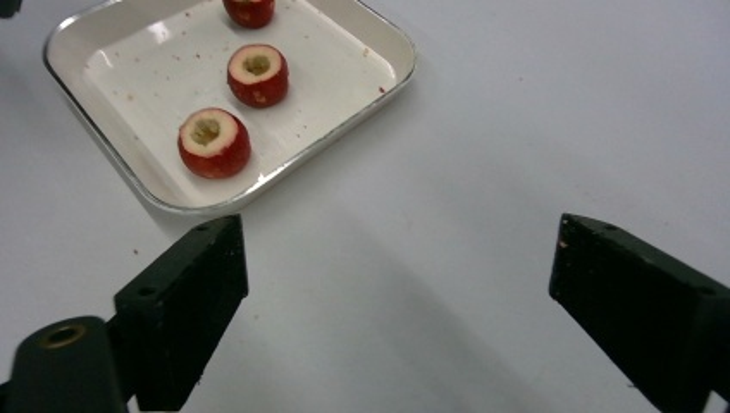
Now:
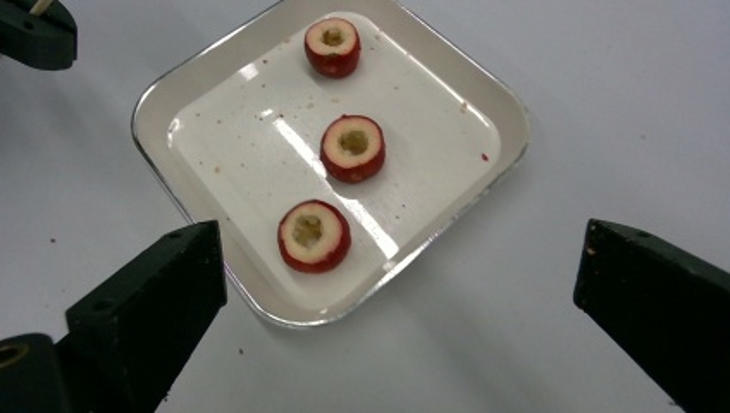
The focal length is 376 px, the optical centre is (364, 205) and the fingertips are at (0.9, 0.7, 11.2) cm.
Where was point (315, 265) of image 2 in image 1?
[210, 160]
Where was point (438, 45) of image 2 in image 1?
[345, 2]
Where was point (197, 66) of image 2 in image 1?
[120, 9]
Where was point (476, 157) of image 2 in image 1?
[373, 89]
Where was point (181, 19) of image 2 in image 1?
out of view
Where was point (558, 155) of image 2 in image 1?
[446, 91]
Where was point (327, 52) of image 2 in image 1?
[242, 0]
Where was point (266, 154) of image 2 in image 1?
[179, 86]
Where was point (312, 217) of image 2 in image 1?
[212, 121]
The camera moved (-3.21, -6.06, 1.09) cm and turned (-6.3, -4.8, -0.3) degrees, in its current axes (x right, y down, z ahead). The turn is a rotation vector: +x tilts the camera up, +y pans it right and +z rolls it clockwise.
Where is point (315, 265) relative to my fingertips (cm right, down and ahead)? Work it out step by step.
Same point in image 1: (210, 160)
Lens distortion: small
Without the rotation = (210, 160) rotated by (6.3, 4.8, 0.3) degrees = (243, 119)
Shift in y = 119 - 265 = -146 px
Pixels from centre = 119 - 205 = -86 px
Depth = (focal length × move down - pixels from centre × move ahead) / shift = (376 × (-6.06) - (-86) × 1.09) / (-146) = (-2278.56 - (-93.74)) / (-146) = -2184.82 / (-146) = 15.0 cm
Right of the camera = (x - centre x) × depth / focal length = (315 - 364) × 15.0 / 376 = -2.0 cm
Down from the camera = (y - centre y) × depth / focal length = (265 - 205) × 15.0 / 376 = 2.4 cm
From the fingertips = (right, down, depth) - fingertips = (-2.0, 2.4, 15.0) - (0.9, 0.7, 11.2) = (-2.9, 1.7, 3.8) cm
Would closing now pinch that exact spot? no
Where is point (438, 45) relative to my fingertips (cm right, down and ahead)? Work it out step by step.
Same point in image 1: (345, 2)
Lens distortion: small
Without the rotation = (345, 2) rotated by (6.3, 4.8, 0.3) degrees = (378, -55)
Shift in y = -55 - 45 = -100 px
Pixels from centre = -55 - 205 = -260 px
Depth = (focal length × move down - pixels from centre × move ahead) / shift = (376 × (-6.06) - (-260) × 1.09) / (-100) = (-2278.56 - (-283.4)) / (-100) = -1995.16 / (-100) = 20.0 cm
Right of the camera = (x - centre x) × depth / focal length = (438 - 364) × 20.0 / 376 = 3.9 cm
Down from the camera = (y - centre y) × depth / focal length = (45 - 205) × 20.0 / 376 = -8.5 cm
From the fingertips = (right, down, depth) - fingertips = (3.9, -8.5, 20.0) - (0.9, 0.7, 11.2) = (3.0, -9.2, 8.8) cm
Would closing now pinch that exact spot? no
